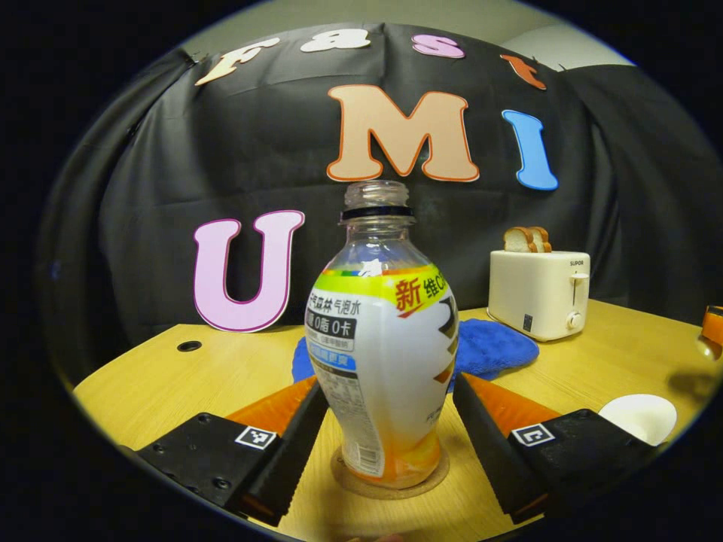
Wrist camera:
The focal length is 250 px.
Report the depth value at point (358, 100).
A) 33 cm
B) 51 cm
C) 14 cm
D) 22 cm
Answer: B
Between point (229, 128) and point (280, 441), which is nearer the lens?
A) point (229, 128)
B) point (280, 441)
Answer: B
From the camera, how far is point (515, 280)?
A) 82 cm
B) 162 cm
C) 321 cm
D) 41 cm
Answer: D
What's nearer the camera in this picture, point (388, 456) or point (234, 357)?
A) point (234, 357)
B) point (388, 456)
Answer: B
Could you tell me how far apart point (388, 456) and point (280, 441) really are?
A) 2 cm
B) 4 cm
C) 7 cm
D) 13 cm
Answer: C
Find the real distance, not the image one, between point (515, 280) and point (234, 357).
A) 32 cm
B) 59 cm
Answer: B
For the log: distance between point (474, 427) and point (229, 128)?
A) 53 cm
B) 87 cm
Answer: B
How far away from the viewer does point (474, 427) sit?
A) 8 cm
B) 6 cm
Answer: A
